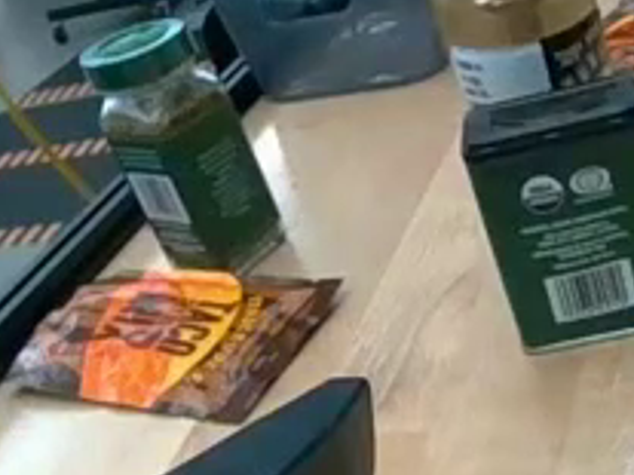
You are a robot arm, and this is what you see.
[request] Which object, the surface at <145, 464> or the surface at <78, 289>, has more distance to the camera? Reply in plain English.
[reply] Depth comparison of the surface at <145, 464> and the surface at <78, 289>: the farther is the surface at <78, 289>.
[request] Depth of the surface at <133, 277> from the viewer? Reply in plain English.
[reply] The distance between the lens and the surface at <133, 277> is 46.8 cm.
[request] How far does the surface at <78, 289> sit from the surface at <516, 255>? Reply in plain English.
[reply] The estimated distance from the surface at <78, 289> to the surface at <516, 255> is 23.1 cm.
